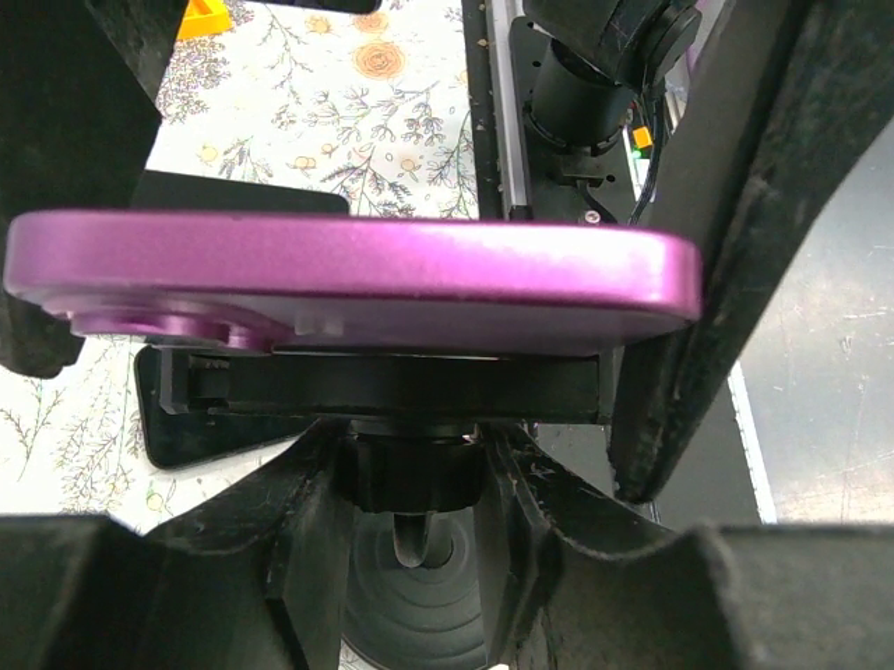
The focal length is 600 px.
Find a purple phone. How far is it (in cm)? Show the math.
Position in the image: (240, 282)
Edge pixels: (6, 275), (698, 297)
Apparent span = sqrt((698 - 6)^2 + (297 - 275)^2) = 692 px
Physical span ≈ 6.4 cm
Distance from the camera = focal length * physical span / apparent span = 600 * 6.4 / 692 = 5.5 cm
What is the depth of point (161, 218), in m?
0.053
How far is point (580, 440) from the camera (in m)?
0.332
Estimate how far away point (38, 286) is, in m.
0.055
